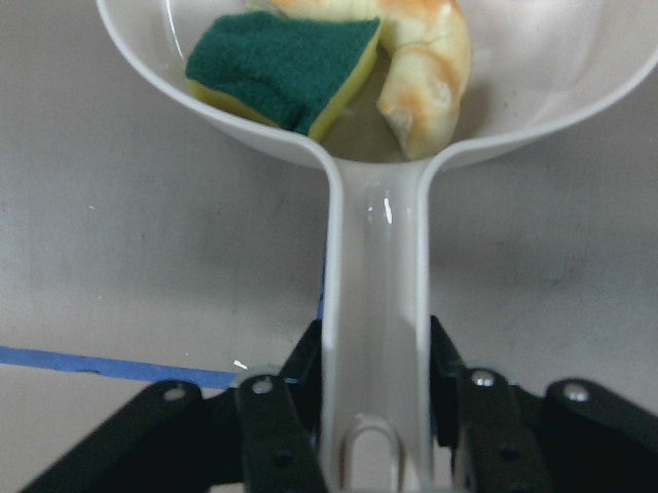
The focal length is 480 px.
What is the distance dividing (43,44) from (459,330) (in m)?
0.264

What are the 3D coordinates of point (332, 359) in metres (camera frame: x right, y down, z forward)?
(0.000, 0.032, 0.132)

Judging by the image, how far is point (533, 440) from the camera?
0.277 ft

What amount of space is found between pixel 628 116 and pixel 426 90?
0.409 ft

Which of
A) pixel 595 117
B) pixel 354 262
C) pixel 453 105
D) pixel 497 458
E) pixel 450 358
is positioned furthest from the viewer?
pixel 595 117

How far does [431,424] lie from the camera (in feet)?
0.413

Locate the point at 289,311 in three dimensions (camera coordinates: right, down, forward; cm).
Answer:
(-2.3, 3.5, 24.8)

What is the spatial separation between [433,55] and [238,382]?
0.152m

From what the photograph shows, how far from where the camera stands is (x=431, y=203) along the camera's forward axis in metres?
0.245

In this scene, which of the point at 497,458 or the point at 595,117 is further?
the point at 595,117

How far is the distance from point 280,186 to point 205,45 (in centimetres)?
7.9

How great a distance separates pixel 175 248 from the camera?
249 millimetres

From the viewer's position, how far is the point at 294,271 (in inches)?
9.76

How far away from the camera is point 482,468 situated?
7.8 centimetres

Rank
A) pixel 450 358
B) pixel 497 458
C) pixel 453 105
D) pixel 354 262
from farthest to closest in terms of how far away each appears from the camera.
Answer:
1. pixel 453 105
2. pixel 354 262
3. pixel 450 358
4. pixel 497 458

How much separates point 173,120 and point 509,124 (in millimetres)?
168

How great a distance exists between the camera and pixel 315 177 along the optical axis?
248 mm

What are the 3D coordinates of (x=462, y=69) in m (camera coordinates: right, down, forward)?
(0.054, -0.074, 0.199)

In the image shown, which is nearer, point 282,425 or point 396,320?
point 282,425

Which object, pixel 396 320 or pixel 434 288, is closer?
pixel 396 320

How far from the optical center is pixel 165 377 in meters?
0.250

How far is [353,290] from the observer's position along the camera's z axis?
145 mm

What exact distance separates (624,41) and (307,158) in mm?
133
